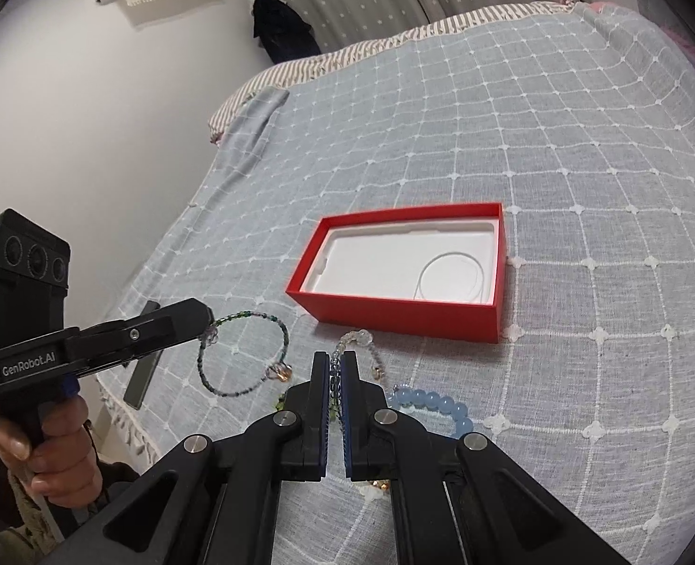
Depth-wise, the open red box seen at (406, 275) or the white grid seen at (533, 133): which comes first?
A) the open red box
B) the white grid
A
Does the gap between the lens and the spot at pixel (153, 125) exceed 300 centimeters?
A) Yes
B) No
B
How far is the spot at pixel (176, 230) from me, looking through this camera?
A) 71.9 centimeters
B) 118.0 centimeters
A
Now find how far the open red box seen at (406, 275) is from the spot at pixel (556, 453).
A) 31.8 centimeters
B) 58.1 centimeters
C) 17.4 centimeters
C
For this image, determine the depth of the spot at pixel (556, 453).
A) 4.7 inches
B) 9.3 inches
A
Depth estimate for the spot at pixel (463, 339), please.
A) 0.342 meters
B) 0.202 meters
B
